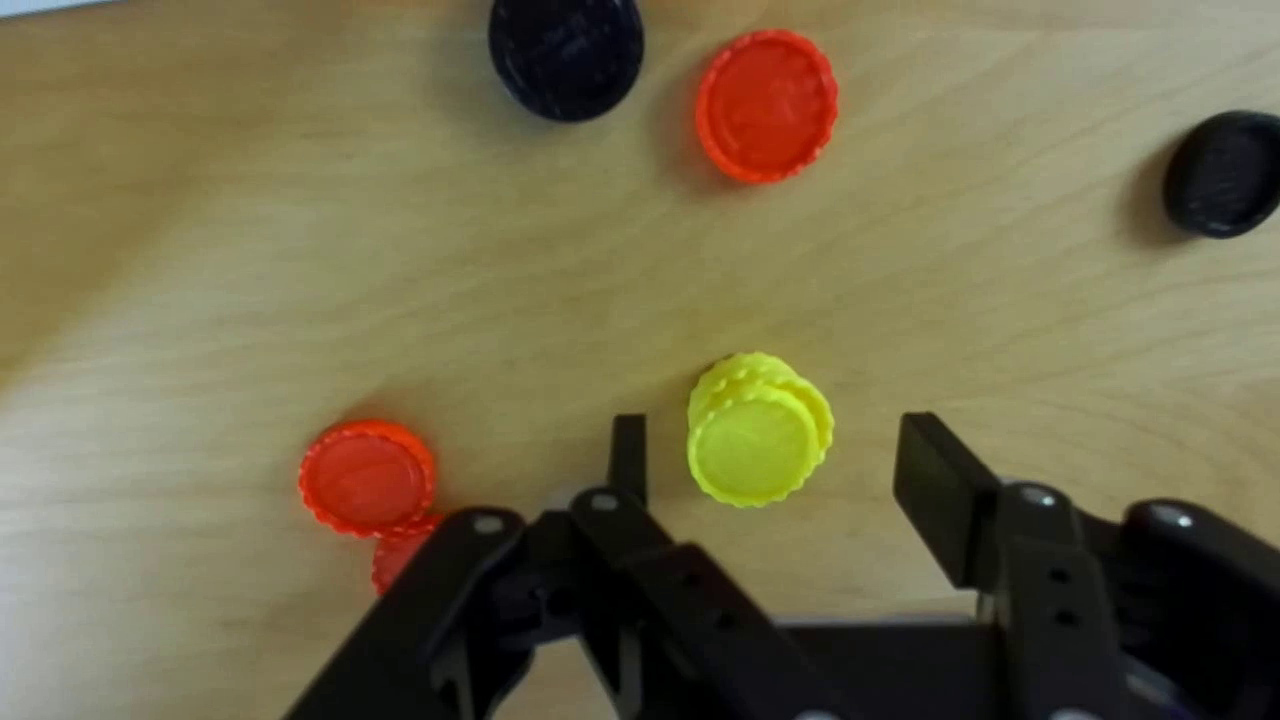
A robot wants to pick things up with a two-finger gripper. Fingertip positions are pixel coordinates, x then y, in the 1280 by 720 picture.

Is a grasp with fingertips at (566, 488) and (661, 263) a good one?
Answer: No

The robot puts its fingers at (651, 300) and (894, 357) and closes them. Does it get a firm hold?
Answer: No

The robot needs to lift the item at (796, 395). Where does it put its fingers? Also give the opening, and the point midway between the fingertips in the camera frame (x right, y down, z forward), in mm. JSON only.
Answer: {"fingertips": [[649, 473], [846, 359]], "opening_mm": 59, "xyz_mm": [27, 14, 192]}

